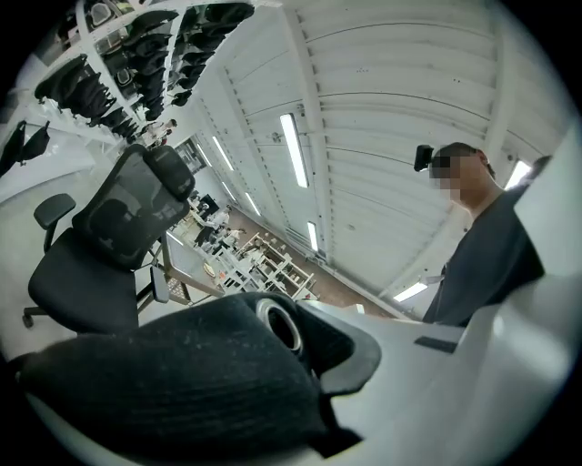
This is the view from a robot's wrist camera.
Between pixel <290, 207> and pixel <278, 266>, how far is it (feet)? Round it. 7 feet.
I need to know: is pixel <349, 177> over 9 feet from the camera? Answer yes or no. No.
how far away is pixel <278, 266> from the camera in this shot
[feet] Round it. 16 feet.
